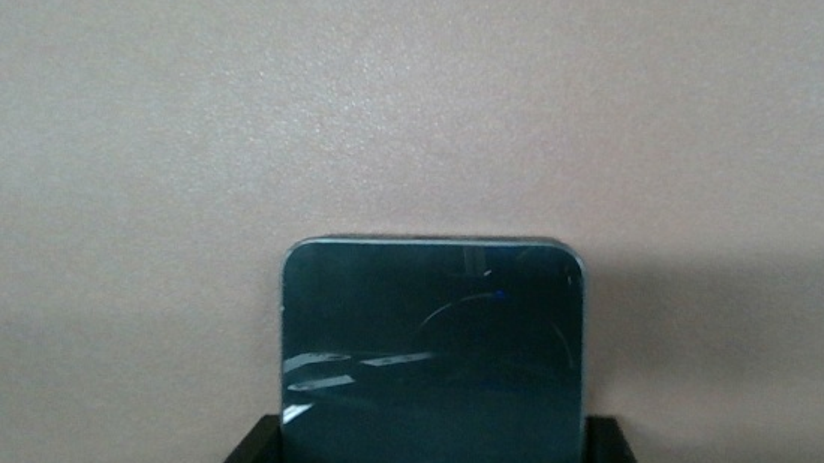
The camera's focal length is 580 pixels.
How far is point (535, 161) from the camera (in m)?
0.15
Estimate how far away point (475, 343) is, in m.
0.14
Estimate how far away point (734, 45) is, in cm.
14.7
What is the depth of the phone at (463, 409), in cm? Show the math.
Real span ≈ 7.2 cm
Endpoints: (283, 406), (581, 411)
Span in pixels = √((581 − 283)² + (411 − 406)²) = 298 px
Depth = focal length × real span / span in pixels = 580 × 7.2 / 298 = 14.0 cm
